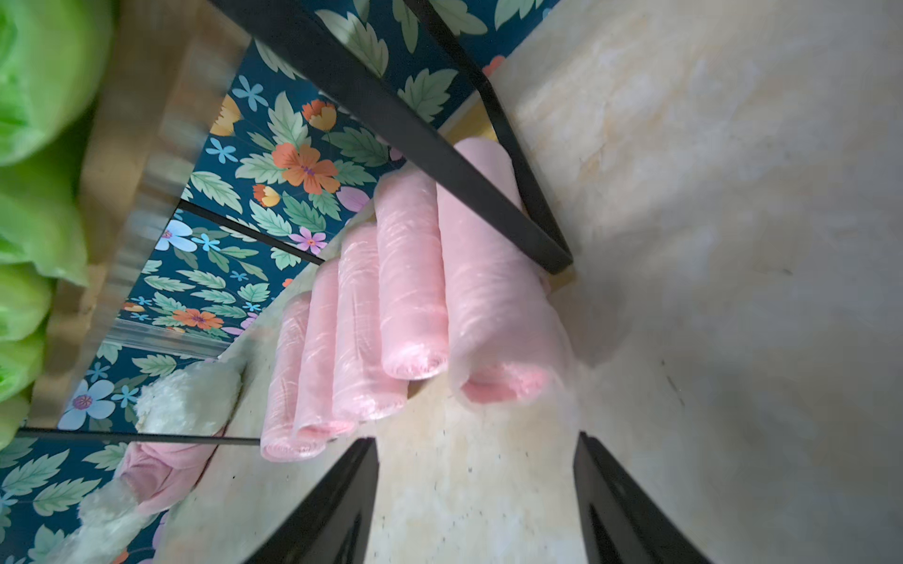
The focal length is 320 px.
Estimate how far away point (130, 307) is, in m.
0.619
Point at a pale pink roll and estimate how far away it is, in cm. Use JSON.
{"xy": [412, 277], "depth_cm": 18.3}
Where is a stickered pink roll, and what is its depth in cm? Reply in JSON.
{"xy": [283, 447], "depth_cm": 24.0}
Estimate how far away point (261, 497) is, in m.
0.338
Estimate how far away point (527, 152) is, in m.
0.238
